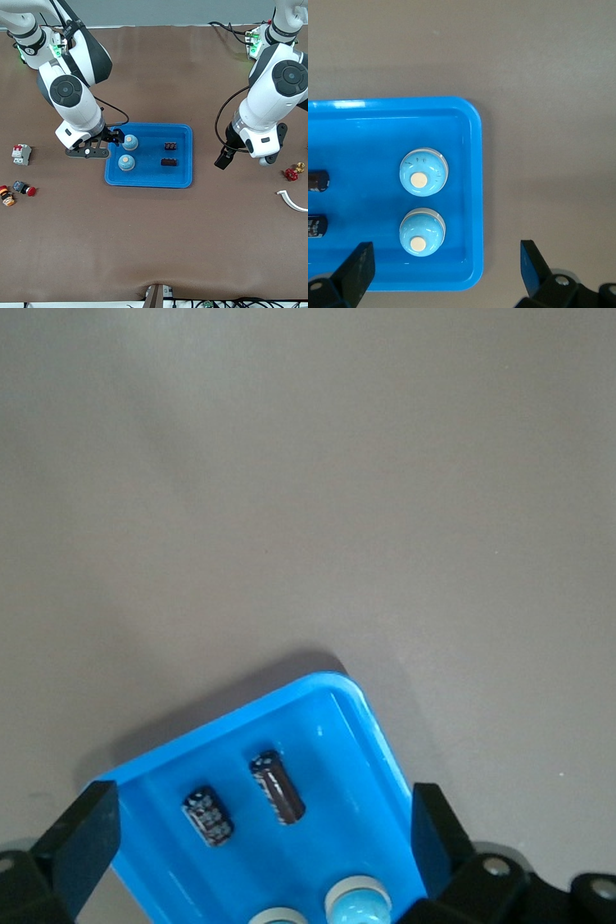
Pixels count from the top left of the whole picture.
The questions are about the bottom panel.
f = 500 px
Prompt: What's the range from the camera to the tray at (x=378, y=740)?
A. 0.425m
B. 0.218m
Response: A

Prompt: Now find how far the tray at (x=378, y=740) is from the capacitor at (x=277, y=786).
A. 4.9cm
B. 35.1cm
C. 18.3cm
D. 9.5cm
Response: D

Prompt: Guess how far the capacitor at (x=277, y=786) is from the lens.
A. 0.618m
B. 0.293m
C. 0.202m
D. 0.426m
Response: D

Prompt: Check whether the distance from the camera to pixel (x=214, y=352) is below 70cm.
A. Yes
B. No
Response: A

